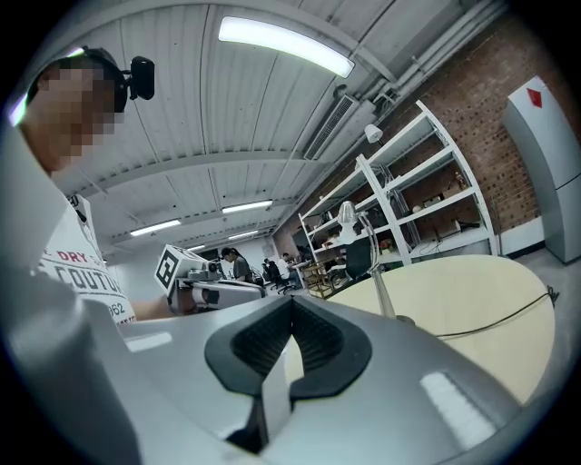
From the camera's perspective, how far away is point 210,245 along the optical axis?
4593 mm

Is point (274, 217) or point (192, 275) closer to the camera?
point (192, 275)

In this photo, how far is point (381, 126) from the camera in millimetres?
1632

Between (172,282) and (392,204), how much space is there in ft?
7.604

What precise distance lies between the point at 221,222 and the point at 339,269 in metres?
3.765

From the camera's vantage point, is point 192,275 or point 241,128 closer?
point 192,275

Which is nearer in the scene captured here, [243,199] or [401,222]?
[401,222]

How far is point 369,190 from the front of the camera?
217.3 cm

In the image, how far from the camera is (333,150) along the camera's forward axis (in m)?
2.147

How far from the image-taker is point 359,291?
75.2 cm

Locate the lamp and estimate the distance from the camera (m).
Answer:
[381, 285], 0.316 m

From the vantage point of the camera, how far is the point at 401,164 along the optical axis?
5.151 ft

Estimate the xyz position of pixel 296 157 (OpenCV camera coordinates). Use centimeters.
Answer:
(4.1, -130.7, 232.4)

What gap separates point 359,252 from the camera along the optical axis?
1.657 m

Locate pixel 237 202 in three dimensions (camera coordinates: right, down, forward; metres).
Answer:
(-1.482, -0.714, 3.390)

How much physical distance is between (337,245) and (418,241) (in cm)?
134.4

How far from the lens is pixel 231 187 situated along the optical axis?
2.720 meters

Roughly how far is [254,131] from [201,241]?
4303mm
